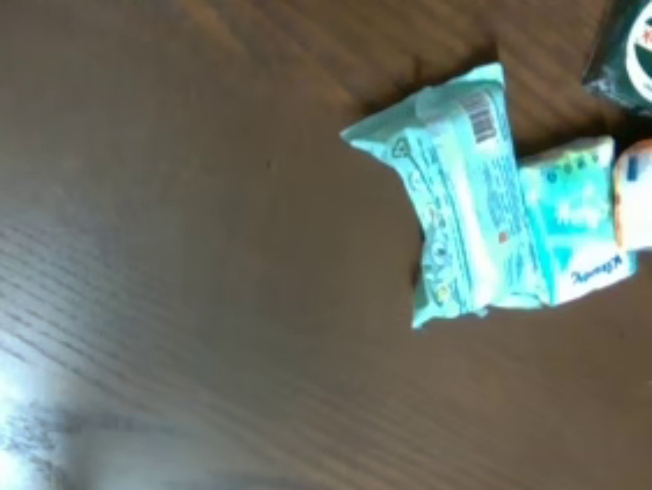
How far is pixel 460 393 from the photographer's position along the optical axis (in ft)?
1.357

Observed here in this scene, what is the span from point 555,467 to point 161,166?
27.9 cm

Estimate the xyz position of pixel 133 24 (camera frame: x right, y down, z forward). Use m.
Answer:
(-0.089, -0.101, 0.345)

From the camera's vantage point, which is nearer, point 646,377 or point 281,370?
point 281,370

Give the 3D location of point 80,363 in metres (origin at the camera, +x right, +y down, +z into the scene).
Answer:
(-0.121, 0.058, 0.363)

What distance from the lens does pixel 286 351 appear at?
38.7 cm

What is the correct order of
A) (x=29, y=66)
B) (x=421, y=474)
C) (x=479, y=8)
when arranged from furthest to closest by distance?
(x=421, y=474)
(x=479, y=8)
(x=29, y=66)

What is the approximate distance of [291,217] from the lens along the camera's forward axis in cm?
37.6

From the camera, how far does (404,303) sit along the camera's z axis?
1.304 ft

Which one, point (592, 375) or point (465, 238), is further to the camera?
point (592, 375)

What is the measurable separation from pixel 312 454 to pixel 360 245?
0.377 feet

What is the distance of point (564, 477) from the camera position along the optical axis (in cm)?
43.7

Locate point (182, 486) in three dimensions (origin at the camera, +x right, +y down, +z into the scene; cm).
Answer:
(-7.5, 12.6, 38.5)

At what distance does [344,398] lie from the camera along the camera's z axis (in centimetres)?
39.8

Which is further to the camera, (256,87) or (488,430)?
(488,430)

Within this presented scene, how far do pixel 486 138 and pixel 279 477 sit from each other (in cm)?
20.3

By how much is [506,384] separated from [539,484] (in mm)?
67

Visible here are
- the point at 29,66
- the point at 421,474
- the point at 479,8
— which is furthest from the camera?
the point at 421,474

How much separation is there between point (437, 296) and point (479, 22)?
138 mm

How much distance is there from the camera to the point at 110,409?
1.214ft

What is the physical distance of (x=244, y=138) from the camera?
14.37 inches

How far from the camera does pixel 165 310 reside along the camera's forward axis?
0.369m

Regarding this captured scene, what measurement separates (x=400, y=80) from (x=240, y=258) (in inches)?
4.67
